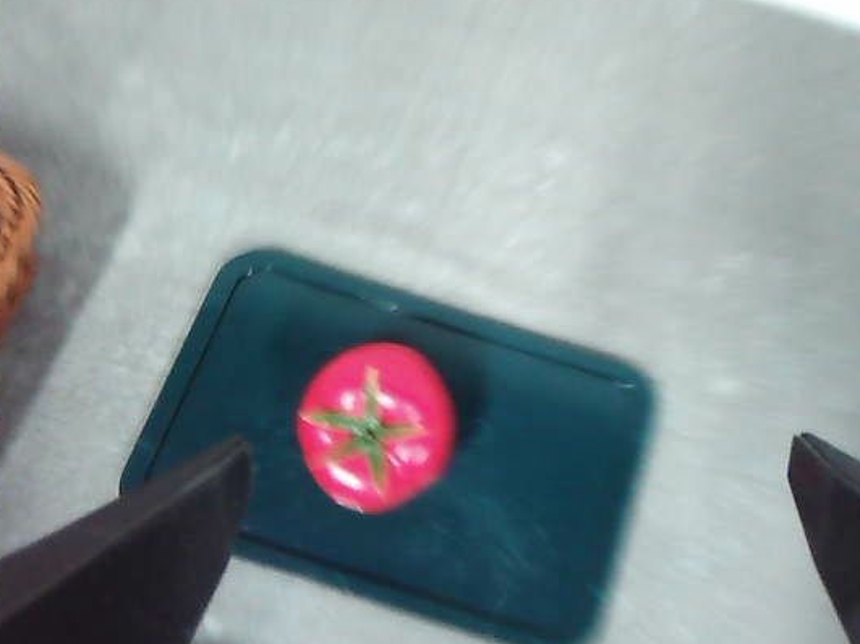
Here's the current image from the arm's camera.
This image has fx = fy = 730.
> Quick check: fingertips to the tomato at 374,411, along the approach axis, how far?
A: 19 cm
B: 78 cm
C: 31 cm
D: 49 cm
A
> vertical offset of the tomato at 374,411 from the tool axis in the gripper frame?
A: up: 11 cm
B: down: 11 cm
B
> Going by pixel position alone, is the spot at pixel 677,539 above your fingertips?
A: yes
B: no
B
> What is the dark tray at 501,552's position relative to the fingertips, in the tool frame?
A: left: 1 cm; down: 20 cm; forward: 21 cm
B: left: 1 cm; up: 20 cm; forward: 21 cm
A
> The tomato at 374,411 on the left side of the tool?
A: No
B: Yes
B
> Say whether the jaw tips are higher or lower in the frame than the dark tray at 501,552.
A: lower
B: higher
B
